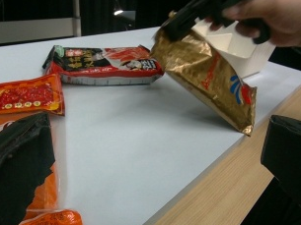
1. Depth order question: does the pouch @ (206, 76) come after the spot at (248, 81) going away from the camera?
No.
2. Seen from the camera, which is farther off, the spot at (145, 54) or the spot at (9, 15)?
I'd go with the spot at (9, 15).
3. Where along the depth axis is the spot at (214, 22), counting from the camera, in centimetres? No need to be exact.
About 29 cm.
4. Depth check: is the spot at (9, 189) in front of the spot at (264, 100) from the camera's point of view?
Yes.
